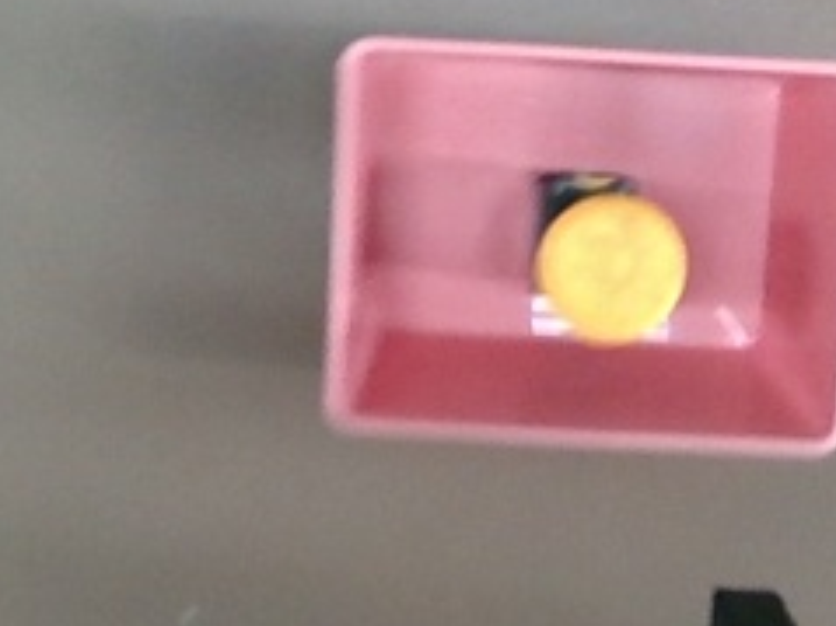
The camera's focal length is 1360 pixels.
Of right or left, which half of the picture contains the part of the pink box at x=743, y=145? right
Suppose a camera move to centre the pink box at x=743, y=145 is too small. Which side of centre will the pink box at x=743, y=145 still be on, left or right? right
